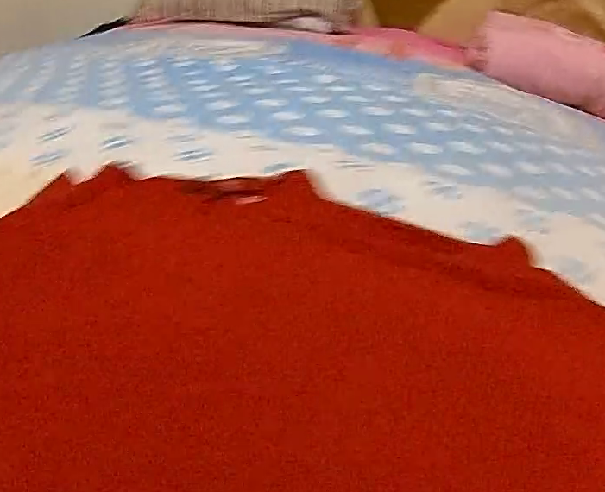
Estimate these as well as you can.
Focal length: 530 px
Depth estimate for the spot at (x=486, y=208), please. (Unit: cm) In this image, the depth of the spot at (x=486, y=208) is roughly 39.0cm.
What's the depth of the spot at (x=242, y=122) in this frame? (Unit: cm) From the lens, the spot at (x=242, y=122) is about 51.6cm away.
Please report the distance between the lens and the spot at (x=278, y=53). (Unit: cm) The camera sees the spot at (x=278, y=53) at a depth of 96.8cm.
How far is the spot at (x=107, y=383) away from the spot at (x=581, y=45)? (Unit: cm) Straight-line distance, the spot at (x=107, y=383) to the spot at (x=581, y=45): 138.9cm.
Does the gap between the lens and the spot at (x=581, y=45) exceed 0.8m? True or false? true
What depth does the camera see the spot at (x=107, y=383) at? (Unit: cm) The spot at (x=107, y=383) is at a depth of 17.3cm.
